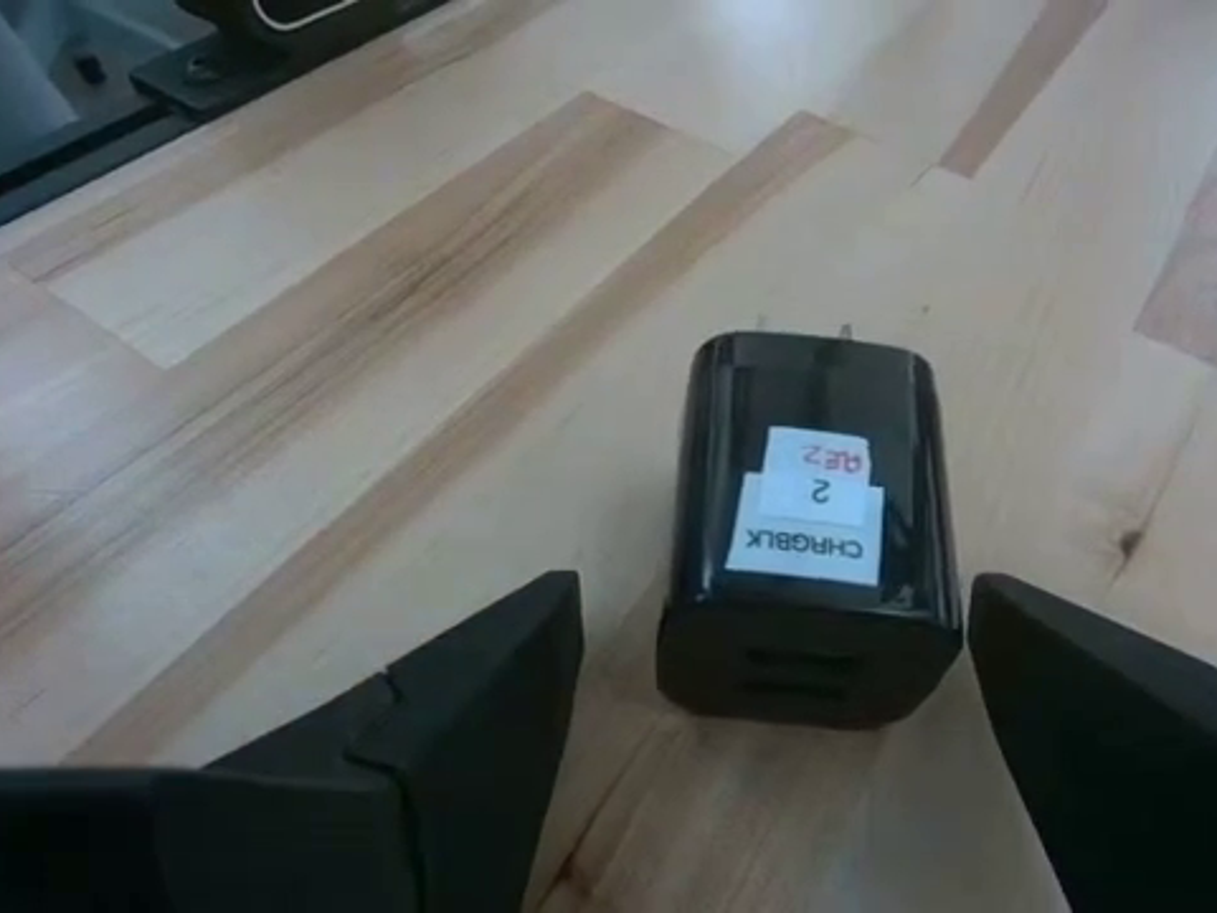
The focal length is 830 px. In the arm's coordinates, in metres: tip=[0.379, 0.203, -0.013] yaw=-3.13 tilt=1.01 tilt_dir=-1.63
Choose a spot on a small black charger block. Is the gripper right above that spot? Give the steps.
Small black charger block: pixel (804, 536)
Spot straight below the gripper: (782, 604)
Offset right in the image ≈ -0.002 m
Offset up in the image ≈ -0.005 m (measured parallel to the ground, though from here the point appears above the landing spot)
Image right, in the arm's axes = (cos(yaw), sin(yaw)) = (cos(-3.13), sin(-3.13)) = (-1.000, -0.012)
Image up, in the arm's axes = (-sin(yaw), cos(yaw)) = (0.012, -1.000)
Move = offset right · image right + offset up · image up = -0.002 · (-1.000, -0.012) + (-0.005) · (0.012, -1.000) = (0.002, 0.005) m
Goal = tip + move = (0.379, 0.203) + (0.002, 0.005) = (0.381, 0.208) m
Length of the move = √(0.002² + 0.005²) = 0.005 m
Lined up (within 0.02 m)? 0.005 < 0.02, so yes
